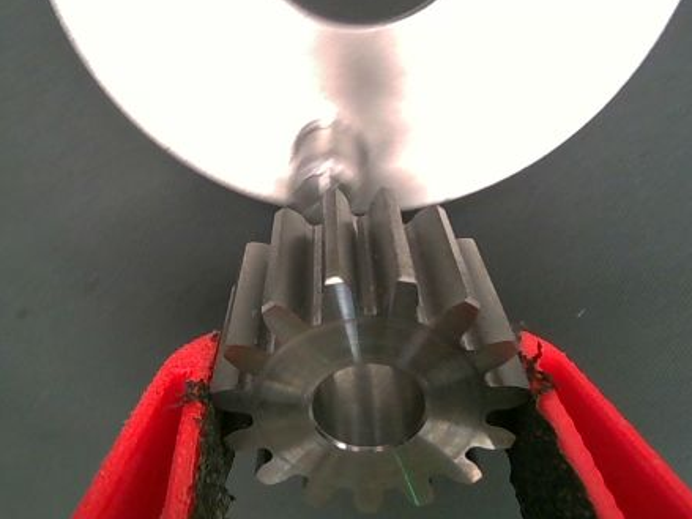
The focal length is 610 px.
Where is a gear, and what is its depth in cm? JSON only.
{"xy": [369, 362], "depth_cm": 7.7}
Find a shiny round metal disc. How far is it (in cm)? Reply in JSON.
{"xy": [461, 90], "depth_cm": 14.0}
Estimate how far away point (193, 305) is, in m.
0.171
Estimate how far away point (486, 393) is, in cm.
7.9
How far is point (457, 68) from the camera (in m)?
0.138
